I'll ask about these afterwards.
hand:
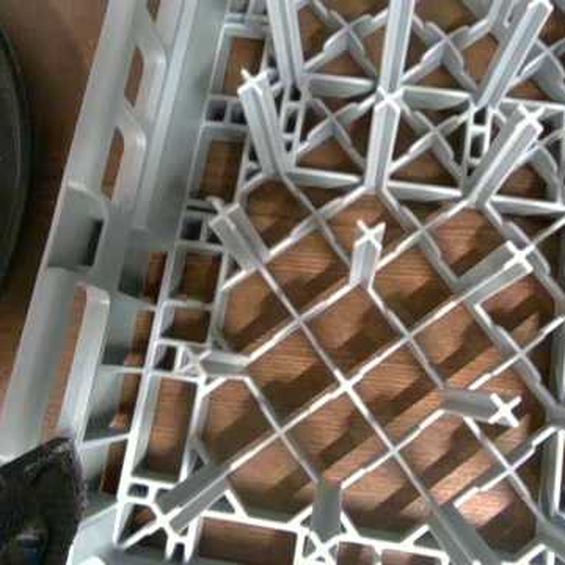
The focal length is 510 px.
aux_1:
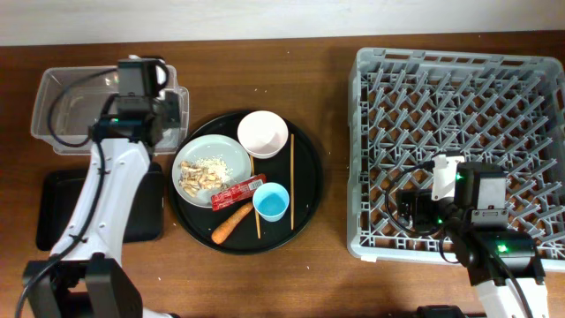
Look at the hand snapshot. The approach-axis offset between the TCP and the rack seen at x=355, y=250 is 10.2 cm.
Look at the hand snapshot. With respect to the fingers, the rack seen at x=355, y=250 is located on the right.
